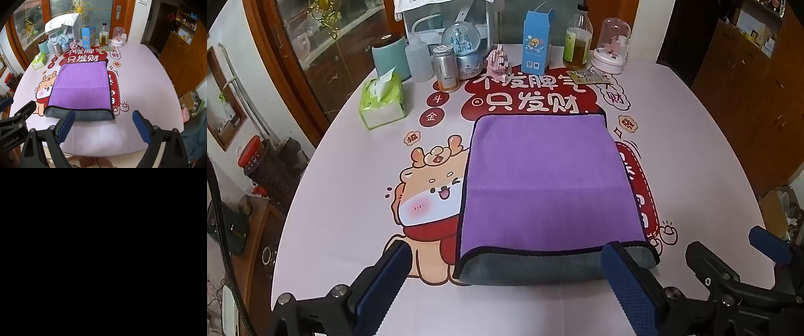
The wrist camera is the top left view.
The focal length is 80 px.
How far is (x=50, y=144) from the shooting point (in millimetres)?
43

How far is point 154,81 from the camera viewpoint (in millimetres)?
412

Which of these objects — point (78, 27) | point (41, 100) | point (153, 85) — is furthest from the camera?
point (78, 27)

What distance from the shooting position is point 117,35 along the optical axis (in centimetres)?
53.0

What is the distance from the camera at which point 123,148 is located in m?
0.23

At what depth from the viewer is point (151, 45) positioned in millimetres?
2479

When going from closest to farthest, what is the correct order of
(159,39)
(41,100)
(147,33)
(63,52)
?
(41,100)
(63,52)
(159,39)
(147,33)

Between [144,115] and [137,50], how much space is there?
552 millimetres

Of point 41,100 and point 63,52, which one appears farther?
point 63,52

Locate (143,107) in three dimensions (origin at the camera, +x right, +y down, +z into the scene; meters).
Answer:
(0.178, 0.084, 0.320)

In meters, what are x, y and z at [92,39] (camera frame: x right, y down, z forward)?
(-0.083, -0.384, 0.524)

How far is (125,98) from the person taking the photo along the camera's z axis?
342mm

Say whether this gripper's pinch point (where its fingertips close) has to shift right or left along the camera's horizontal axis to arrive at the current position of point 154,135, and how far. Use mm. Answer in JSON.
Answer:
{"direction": "right", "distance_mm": 51}

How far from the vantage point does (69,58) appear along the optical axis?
47.8 cm

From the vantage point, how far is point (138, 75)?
425mm

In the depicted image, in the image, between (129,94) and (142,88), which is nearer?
(129,94)

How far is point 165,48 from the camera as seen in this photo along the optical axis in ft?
4.71

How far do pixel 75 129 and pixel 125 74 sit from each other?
0.36 meters

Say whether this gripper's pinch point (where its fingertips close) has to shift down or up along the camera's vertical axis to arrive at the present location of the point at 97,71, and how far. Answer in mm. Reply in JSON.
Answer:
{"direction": "up", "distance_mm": 126}

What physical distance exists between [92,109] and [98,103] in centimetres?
3.8

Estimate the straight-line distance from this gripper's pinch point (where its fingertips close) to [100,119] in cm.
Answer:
16.1

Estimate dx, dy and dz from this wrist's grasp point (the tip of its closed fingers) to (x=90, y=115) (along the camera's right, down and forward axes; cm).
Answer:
(-5.1, 6.1, 14.8)

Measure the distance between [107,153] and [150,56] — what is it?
0.73 m

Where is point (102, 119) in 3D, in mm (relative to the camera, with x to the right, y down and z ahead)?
(-5, 110, 272)

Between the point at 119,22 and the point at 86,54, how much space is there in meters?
0.47

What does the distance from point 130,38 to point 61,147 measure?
0.99 m
